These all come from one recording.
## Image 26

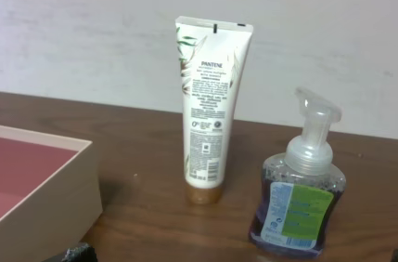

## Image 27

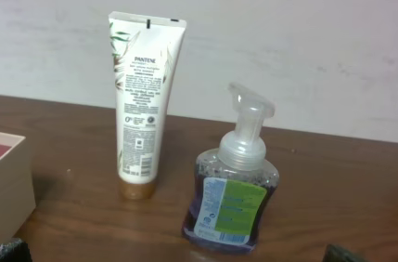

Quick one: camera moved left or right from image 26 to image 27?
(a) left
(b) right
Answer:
b
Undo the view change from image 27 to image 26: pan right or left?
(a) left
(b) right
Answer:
b
